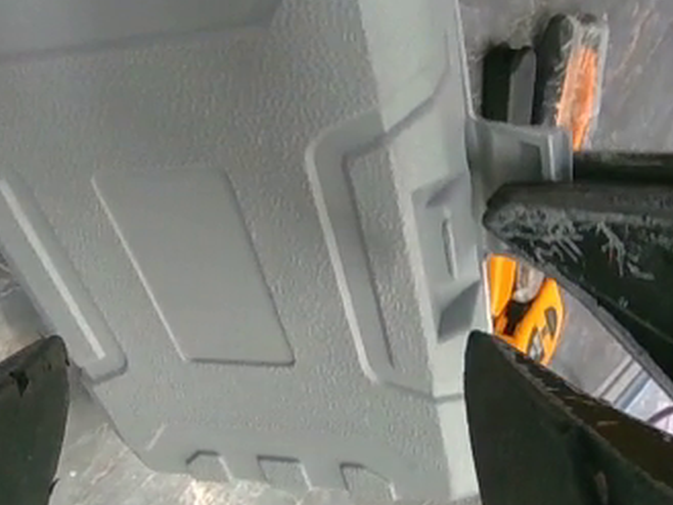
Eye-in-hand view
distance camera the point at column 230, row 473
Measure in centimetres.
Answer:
24.3 centimeters.
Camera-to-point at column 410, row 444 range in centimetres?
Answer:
21.0 centimeters.
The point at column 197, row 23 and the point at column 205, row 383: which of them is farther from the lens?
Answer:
The point at column 205, row 383.
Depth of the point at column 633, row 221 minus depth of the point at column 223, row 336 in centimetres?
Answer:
-3.3 centimeters.
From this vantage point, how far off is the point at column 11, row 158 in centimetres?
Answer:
17.2 centimeters.
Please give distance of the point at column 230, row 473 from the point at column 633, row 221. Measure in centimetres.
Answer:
14.1 centimeters.
